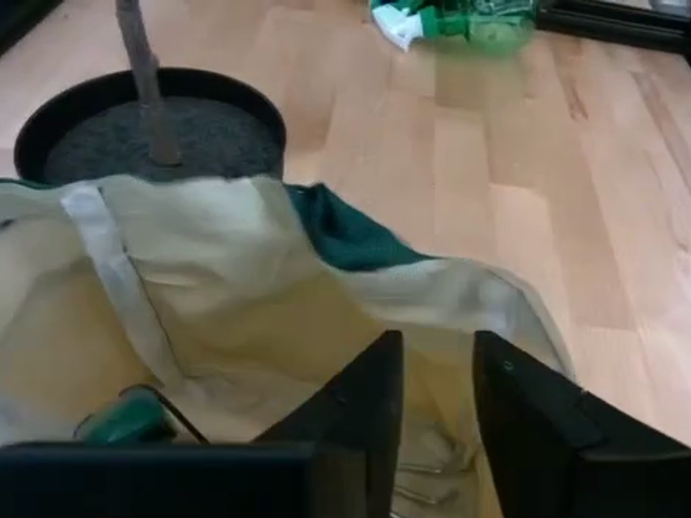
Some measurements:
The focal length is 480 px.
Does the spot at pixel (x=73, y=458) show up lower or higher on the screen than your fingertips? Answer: lower
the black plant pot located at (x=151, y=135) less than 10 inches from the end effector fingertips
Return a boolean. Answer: true
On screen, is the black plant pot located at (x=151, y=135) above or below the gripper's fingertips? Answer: above
